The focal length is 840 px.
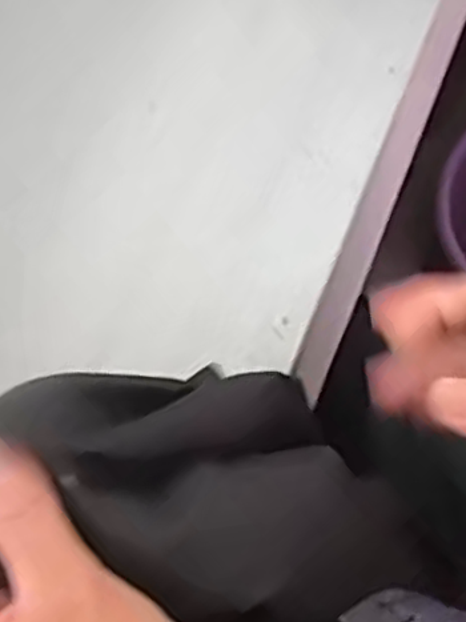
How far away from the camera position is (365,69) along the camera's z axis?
0.462 meters

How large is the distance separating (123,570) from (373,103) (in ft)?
0.940

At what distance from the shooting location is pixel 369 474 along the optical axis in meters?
0.496

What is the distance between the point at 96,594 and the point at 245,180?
0.854 feet

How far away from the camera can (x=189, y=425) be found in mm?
294

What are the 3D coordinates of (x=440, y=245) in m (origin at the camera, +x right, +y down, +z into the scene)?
(0.224, -0.070, 0.896)

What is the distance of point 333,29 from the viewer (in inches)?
18.78

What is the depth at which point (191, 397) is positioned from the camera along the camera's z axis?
0.989 ft

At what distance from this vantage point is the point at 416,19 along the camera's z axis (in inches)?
18.35

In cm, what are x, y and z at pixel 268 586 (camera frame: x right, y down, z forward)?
(1.2, 9.3, 27.6)

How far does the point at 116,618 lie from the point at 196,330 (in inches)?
7.51

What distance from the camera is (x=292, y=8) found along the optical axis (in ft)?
1.597

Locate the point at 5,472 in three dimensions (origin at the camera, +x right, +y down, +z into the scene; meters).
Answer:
(-0.068, 0.049, 0.258)

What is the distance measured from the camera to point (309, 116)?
0.458 m

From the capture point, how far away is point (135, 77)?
0.493 m

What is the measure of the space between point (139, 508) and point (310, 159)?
0.772 feet
